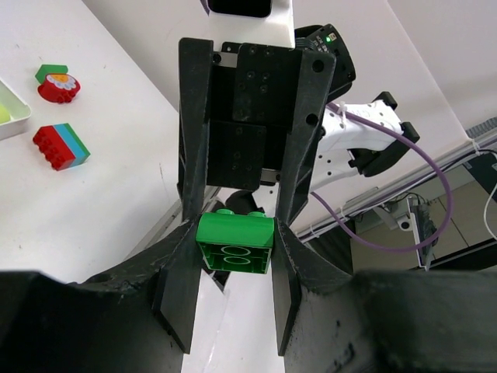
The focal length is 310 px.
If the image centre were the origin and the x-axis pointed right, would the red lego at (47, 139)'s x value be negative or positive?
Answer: negative
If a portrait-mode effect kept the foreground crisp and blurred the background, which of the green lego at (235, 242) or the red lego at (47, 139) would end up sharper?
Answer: the green lego
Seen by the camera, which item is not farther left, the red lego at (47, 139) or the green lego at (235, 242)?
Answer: the green lego
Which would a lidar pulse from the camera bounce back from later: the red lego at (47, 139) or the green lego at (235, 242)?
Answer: the red lego
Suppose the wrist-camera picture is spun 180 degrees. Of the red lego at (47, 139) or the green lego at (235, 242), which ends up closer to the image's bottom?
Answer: the red lego
